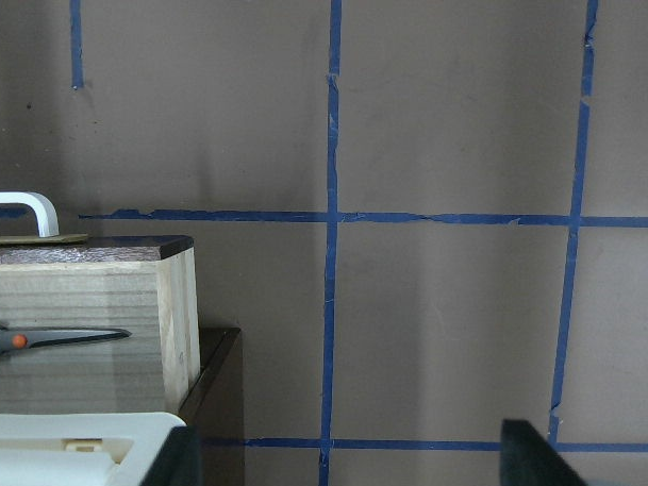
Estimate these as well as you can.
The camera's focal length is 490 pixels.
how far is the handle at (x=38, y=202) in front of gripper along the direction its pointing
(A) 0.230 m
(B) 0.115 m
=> (A)
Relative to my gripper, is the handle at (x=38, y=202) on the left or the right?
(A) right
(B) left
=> (B)
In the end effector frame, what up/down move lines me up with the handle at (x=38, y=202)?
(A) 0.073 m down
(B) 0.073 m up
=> (B)
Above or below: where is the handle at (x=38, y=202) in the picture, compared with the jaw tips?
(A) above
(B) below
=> (A)
